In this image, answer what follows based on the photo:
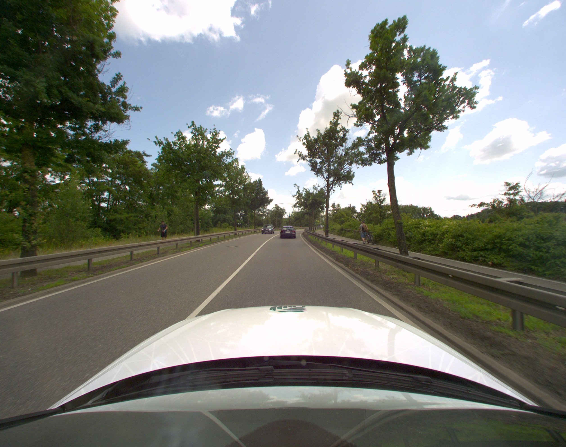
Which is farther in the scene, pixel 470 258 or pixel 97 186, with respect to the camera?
pixel 97 186

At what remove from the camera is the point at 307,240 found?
805 inches

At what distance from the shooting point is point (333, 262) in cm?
877

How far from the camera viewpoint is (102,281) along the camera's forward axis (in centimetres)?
617

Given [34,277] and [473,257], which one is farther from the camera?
[473,257]

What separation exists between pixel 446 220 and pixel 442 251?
8.82 ft

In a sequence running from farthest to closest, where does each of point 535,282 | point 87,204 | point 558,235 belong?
point 87,204
point 558,235
point 535,282

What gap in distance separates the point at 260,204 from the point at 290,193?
634 cm

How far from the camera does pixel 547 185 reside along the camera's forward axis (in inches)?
449

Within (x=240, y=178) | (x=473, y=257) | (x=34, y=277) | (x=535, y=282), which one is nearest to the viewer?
(x=535, y=282)

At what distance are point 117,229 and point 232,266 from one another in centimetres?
2444

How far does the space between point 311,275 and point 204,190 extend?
14313 millimetres

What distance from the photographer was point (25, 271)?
5.16 m

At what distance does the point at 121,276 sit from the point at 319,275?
6129 millimetres

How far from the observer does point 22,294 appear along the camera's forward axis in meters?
4.84

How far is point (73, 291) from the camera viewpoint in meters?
5.29

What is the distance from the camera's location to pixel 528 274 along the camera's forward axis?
569cm

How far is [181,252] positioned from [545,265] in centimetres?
1396

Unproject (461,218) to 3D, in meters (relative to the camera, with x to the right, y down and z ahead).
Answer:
(7.31, -0.20, 8.87)

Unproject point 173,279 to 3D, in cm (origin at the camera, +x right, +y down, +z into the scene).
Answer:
(-320, 160, 636)

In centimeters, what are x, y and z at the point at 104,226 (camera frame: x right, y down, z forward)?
(-2218, 43, 2725)

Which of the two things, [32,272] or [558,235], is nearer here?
[558,235]

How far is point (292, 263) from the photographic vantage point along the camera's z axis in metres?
8.78
